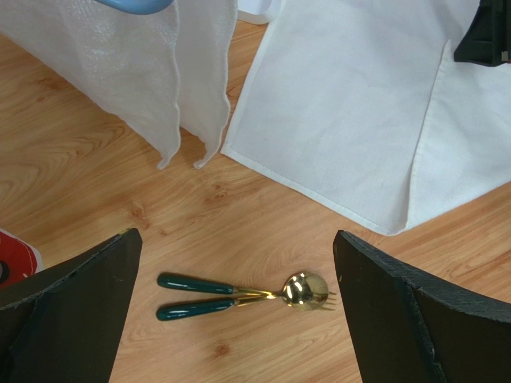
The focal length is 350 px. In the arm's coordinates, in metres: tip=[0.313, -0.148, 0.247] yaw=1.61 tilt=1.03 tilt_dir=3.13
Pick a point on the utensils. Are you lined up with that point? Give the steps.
Utensils: at (220, 288)
Going straight down, the gripper lands at: (223, 243)
Offset right in the picture ~ -0.003 m
Offset up in the picture ~ -0.048 m
Picture right, in the arm's axes = (cos(yaw), sin(yaw)) = (cos(1.61), sin(1.61)) = (-0.039, 0.999)
Picture up, in the arm's axes = (-sin(yaw), cos(yaw)) = (-0.999, -0.039)
Move = offset right * picture right + offset up * picture up = -0.003 * (-0.039, 0.999) + (-0.048) * (-0.999, -0.039) = (0.048, -0.001) m
New position = tip + move = (0.313, -0.148) + (0.048, -0.001) = (0.361, -0.149) m
Length of the move = sqrt(0.048**2 + (-0.001)**2) = 0.048 m
Lined up (within 0.02 m)? 0.048 >= 0.02, so no
